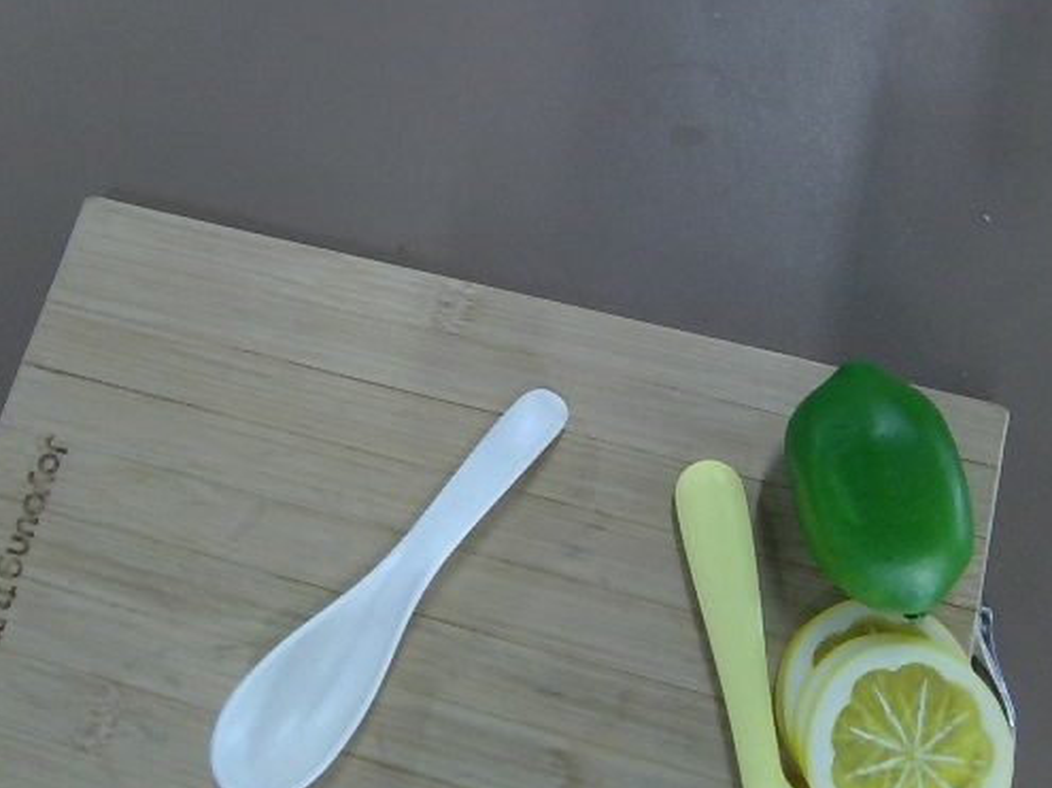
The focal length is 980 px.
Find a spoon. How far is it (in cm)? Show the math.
Pixel: (710, 495)
Edges: (708, 634), (762, 624)
Apparent size = sqrt((762 - 708)**2 + (634 - 624)**2) = 55 px
Real size ~ 1.7 cm
Depth = focal length * real size / apparent size = 980 * 1.7 / 55 = 30.3 cm
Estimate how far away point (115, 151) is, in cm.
37.6
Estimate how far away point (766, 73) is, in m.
0.370
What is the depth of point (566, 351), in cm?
33.2
